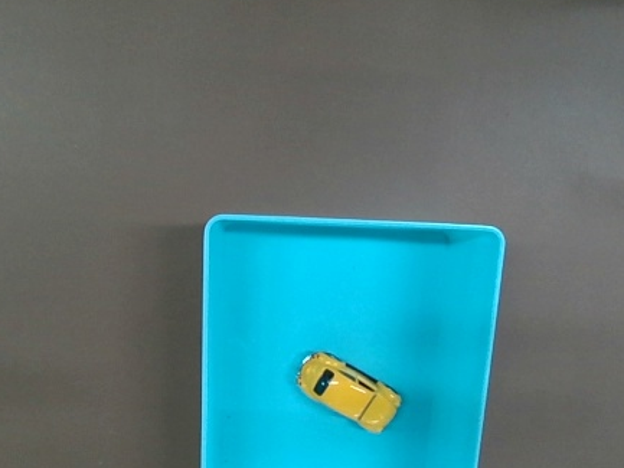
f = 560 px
**Question:** Is the car small enough across to fit a 0.089 metres opening?
**Answer:** yes

**Question:** How long do you think the car is? Answer in a sentence.
**Answer:** I make the car about 0.105 metres.

**Question:** I want to know how far the bin at (225, 388) is from the car at (352, 390). Tell me briefly.
**Answer:** Roughly 0.128 metres.

**Question:** If I'm looking through this camera, how far away is the bin? Answer in a sentence.
**Answer:** The camera is 0.564 metres from the bin.

